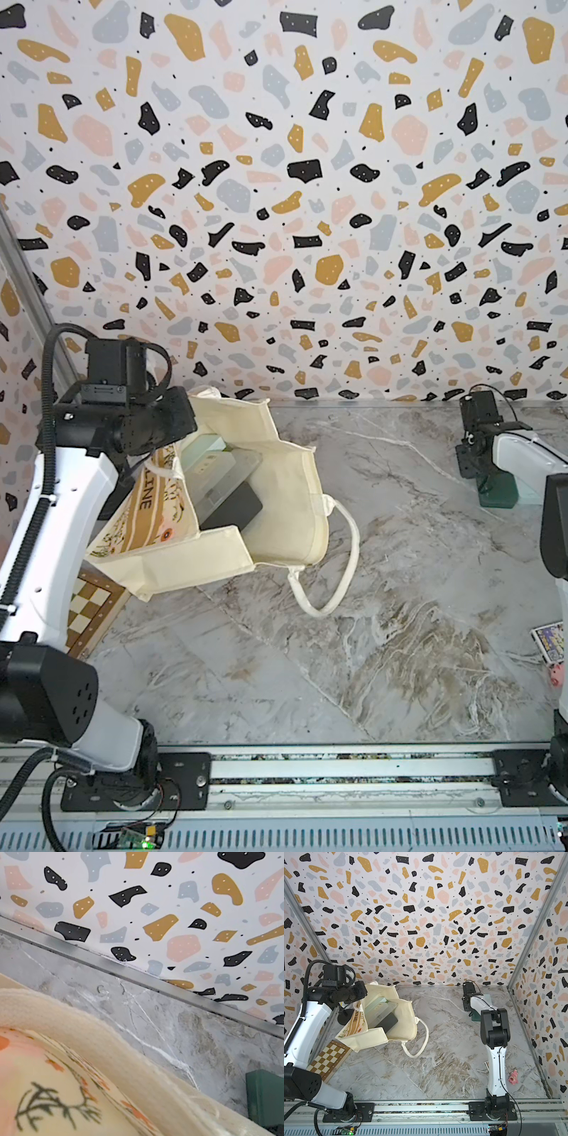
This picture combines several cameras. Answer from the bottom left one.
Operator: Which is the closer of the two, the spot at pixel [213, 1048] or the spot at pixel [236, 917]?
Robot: spot at pixel [236, 917]
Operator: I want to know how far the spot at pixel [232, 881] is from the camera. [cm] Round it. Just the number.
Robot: 51
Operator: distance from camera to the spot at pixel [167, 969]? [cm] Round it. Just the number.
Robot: 65
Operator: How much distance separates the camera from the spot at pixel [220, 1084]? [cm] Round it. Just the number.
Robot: 65
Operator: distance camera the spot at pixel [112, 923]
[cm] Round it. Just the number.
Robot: 54
